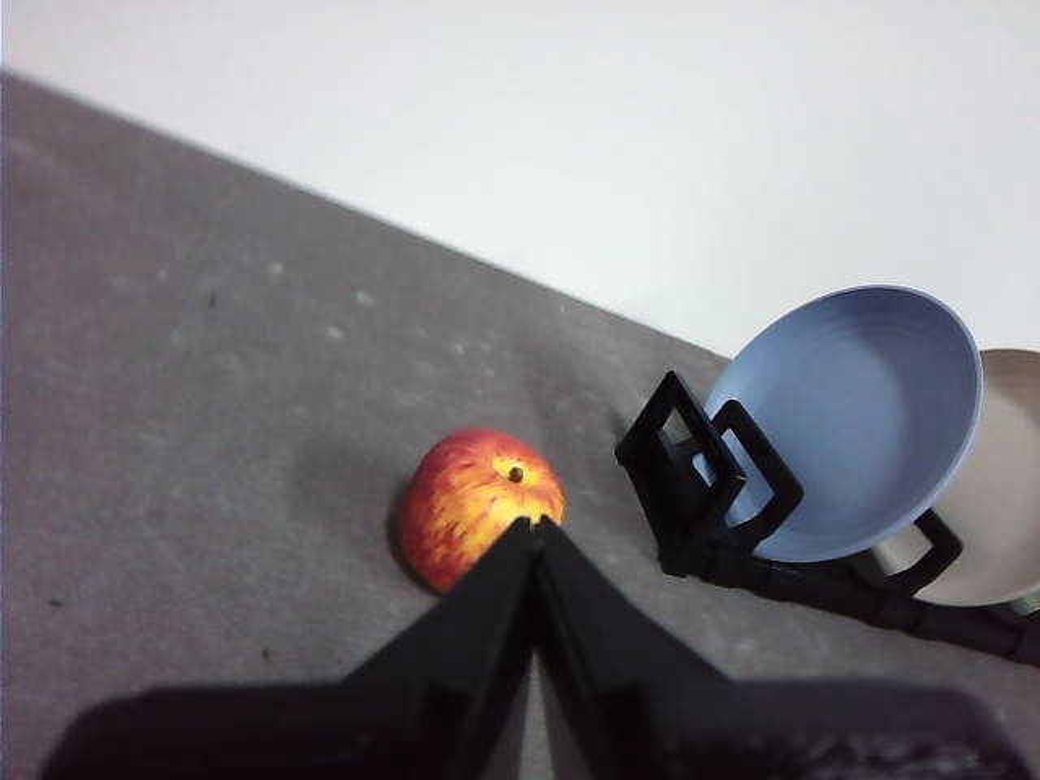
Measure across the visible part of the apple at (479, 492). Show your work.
Actual size ≈ 7.9 cm
Edges: (396, 543), (541, 456)
Size in the image = √((541 − 396)² + (543 − 456)²) = 169 px
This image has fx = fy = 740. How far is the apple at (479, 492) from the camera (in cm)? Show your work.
Distance from the camera = focal length × actual size / size in the image = 740 × 7.9 / 169 = 34.6 cm
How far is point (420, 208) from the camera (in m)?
0.74
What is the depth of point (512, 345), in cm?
62.7
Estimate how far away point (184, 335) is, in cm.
42.0
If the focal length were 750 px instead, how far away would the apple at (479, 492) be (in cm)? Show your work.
Distance from the camera = focal length × actual size / size in the image = 750 × 7.9 / 169 = 35.1 cm
